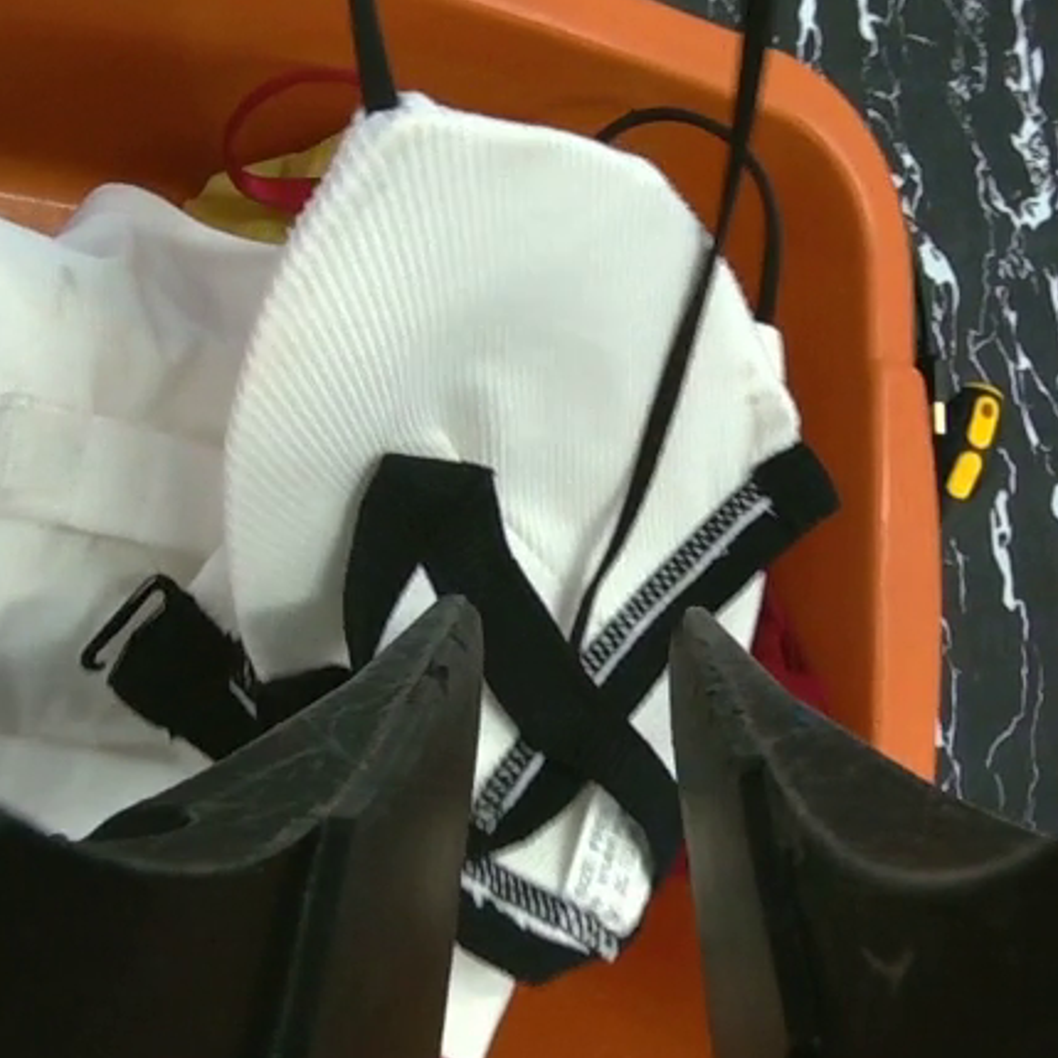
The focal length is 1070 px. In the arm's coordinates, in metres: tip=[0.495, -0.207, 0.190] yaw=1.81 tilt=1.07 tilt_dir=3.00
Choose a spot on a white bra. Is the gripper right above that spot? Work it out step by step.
White bra: pixel (499, 361)
Spot straight below the gripper: (398, 608)
Offset right in the picture ~ 0.003 m
Offset up in the picture ~ 0.041 m
Picture right, in the arm's axes = (cos(yaw), sin(yaw)) = (cos(1.81), sin(1.81)) = (-0.237, 0.972)
Picture up, in the arm's axes = (-sin(yaw), cos(yaw)) = (-0.972, -0.237)
Move = offset right * picture right + offset up * picture up = 0.003 * (-0.237, 0.972) + 0.041 * (-0.972, -0.237) = (-0.041, -0.007) m
New position = tip + move = (0.495, -0.207) + (-0.041, -0.007) = (0.454, -0.214) m
Length of the move = sqrt((-0.041)**2 + (-0.007)**2) = 0.042 m
Lined up (within 0.02 m)? 0.042 >= 0.02, so no
